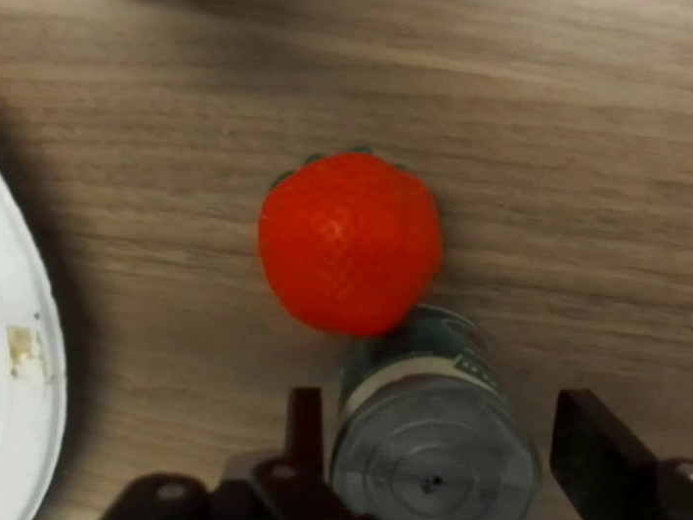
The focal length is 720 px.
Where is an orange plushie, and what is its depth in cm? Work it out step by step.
Location: (349, 213)
Endpoints: (258, 243), (440, 243)
Span in pixels = 440 - 258 = 182 px
Physical span ~ 4.4 cm
Distance = focal length * physical span / span in pixels = 720 * 4.4 / 182 = 17.4 cm
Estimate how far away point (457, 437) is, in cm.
15.1
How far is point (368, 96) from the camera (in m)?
0.191
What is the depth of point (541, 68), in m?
0.185
